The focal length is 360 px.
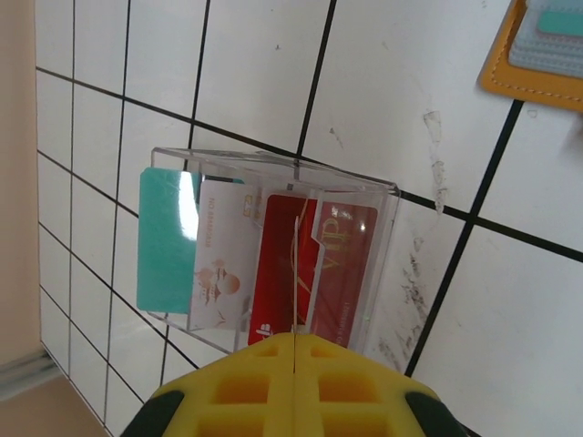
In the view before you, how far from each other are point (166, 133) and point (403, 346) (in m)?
0.231

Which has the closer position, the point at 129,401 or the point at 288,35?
the point at 288,35

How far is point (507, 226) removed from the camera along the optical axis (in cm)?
15.2

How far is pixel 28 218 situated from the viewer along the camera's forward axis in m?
0.504

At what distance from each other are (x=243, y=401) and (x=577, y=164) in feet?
0.478

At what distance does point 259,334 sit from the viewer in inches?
7.50

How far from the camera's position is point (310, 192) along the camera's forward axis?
0.165 meters

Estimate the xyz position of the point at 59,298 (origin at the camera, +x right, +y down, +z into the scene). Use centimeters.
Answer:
(-30.9, 10.4, 48.0)

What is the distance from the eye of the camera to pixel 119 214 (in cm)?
35.0

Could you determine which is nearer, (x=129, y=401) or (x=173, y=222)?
(x=173, y=222)

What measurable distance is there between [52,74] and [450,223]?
0.445 metres

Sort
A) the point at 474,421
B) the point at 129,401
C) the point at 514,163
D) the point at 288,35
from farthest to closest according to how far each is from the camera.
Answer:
the point at 129,401 > the point at 288,35 > the point at 474,421 > the point at 514,163

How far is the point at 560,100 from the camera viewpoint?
132mm

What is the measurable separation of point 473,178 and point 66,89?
1.347 ft

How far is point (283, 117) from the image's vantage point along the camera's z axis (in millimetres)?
215

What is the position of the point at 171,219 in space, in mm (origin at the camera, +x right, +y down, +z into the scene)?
(-65, 0, 199)

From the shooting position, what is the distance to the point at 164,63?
0.277 meters

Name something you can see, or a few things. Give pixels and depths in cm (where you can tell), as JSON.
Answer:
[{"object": "pale card", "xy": [223, 264], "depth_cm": 19.3}, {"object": "teal card", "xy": [164, 237], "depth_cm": 20.2}, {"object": "clear stand", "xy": [387, 237]}, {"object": "credit card", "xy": [278, 264], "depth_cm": 18.0}, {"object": "red card", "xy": [342, 264], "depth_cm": 17.7}]
